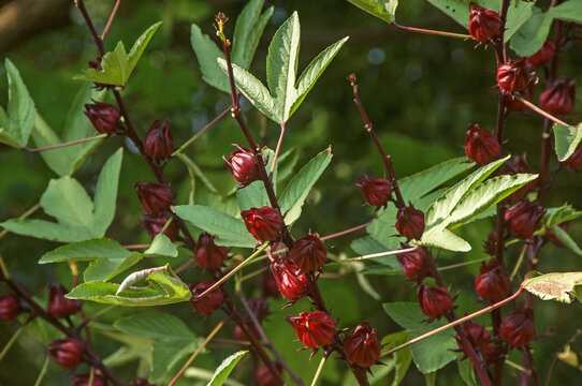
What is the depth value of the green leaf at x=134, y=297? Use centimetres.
About 77.1 cm
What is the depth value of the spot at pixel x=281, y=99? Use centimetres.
About 81.1 cm
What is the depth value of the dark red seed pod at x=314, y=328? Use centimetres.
About 78.6 cm
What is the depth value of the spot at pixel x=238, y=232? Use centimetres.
About 82.7 cm
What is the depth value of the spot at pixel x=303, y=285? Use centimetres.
About 79.1 cm
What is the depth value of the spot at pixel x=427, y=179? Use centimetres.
About 93.7 cm
